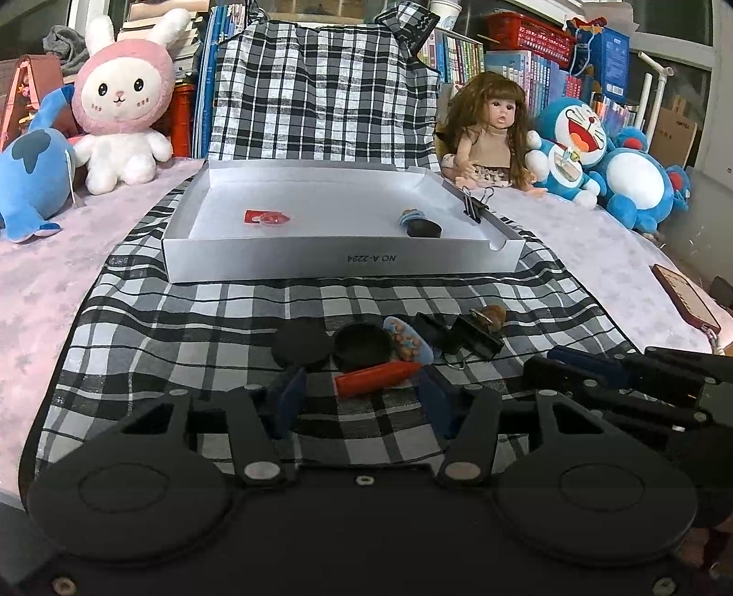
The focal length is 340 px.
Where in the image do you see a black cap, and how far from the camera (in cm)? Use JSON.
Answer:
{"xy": [424, 227], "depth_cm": 32.7}

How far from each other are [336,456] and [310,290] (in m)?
0.126

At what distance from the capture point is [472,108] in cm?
52.1

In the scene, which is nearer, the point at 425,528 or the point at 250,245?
the point at 425,528

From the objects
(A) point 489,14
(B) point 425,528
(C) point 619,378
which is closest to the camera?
(B) point 425,528

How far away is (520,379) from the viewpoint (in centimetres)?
18.5

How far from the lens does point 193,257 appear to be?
21.2 centimetres

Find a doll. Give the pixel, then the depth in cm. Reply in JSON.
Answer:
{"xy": [490, 133], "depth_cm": 55.0}

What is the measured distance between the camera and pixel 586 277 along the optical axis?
0.325m

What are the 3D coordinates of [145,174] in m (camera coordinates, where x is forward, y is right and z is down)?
(0.404, -0.318, -0.166)

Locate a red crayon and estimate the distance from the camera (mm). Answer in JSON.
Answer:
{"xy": [378, 378], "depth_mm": 165}

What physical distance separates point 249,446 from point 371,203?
0.349 m

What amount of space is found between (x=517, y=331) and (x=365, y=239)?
127 mm

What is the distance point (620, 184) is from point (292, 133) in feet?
2.221

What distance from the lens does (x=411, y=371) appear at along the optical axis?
0.555 ft

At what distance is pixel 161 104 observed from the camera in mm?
380

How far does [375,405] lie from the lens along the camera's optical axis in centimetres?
16.2

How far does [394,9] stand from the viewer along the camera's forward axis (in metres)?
0.473

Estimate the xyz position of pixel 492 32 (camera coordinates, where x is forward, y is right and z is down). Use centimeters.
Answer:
(61.6, 31.2, -62.4)

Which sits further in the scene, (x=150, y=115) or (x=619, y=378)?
(x=150, y=115)

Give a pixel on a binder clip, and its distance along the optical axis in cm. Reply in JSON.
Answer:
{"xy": [474, 206], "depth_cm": 35.4}

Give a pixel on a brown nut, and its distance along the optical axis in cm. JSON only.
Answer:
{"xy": [493, 316], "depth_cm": 21.6}

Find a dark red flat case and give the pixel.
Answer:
(685, 303)
